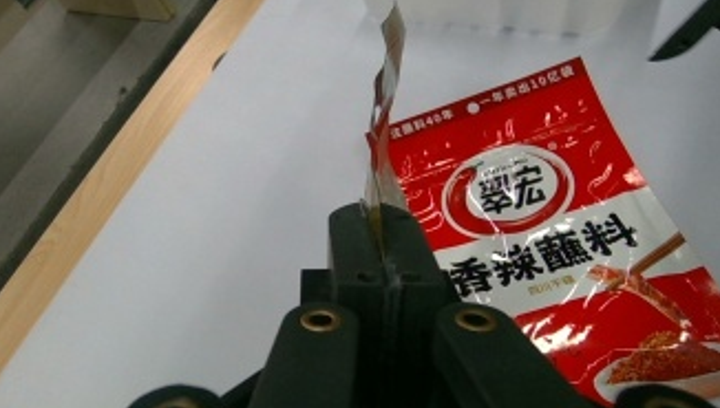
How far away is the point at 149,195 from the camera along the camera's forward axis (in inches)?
16.36

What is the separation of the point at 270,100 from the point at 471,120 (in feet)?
0.62

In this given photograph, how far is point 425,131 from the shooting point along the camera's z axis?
1.166 ft

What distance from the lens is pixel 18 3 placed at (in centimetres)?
118.7

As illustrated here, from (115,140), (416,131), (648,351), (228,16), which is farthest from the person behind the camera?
(228,16)

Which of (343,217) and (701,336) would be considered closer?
(343,217)

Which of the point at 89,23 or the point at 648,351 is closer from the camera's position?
the point at 648,351

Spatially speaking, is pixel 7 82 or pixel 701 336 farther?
pixel 7 82

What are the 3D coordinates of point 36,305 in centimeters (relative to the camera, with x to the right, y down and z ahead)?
(-29.0, 9.1, 40.2)

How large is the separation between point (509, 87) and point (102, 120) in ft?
4.64

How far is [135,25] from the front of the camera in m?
1.65

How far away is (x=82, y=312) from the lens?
367 millimetres

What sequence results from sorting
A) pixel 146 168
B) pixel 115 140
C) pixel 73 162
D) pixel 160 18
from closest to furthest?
pixel 146 168 < pixel 115 140 < pixel 73 162 < pixel 160 18

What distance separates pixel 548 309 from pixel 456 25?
10.76 inches

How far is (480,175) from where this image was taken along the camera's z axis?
0.34 metres

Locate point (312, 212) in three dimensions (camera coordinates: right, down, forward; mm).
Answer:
(-37, 7, 370)

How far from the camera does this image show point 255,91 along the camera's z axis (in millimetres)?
454

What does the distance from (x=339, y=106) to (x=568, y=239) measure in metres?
0.21

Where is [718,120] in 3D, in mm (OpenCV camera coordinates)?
(237, -55, 340)

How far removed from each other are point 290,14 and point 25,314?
0.39m

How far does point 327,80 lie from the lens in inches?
17.31

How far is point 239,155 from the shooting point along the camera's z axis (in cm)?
41.6
